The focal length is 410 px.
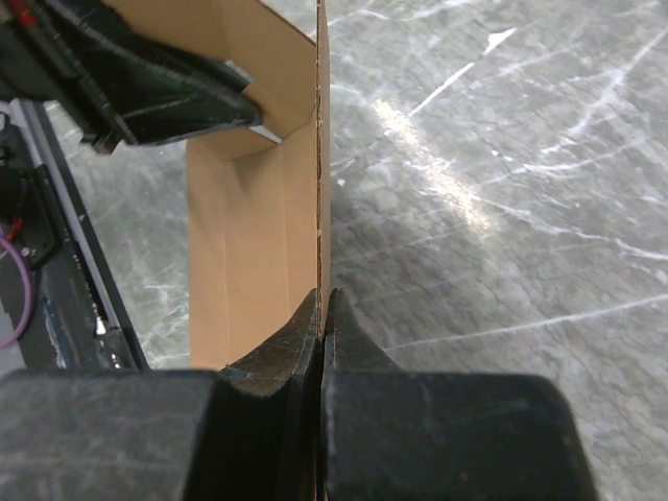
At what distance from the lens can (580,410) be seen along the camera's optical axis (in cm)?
25.9

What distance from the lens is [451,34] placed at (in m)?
0.33

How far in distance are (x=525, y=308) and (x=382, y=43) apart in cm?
24.3

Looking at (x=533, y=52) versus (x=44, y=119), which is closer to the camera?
(x=533, y=52)

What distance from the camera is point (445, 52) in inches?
12.81

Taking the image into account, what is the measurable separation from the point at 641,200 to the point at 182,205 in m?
0.38

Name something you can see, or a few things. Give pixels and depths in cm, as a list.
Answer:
- thin cardboard wall (252, 240): 27.6 cm

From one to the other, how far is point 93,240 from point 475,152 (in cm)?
40.6

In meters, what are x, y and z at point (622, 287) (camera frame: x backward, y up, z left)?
(-0.260, -0.025, -0.179)

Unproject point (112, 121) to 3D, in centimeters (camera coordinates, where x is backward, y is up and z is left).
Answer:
(-23.7, 7.4, 13.4)

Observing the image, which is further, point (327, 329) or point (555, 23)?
point (555, 23)

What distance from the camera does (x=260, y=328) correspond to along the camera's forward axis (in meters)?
0.26

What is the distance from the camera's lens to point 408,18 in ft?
1.12

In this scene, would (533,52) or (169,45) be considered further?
(533,52)

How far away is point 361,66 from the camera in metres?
0.35

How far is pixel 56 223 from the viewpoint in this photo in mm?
470

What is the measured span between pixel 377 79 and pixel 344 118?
0.04m

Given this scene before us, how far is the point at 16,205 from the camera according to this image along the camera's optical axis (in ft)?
1.56
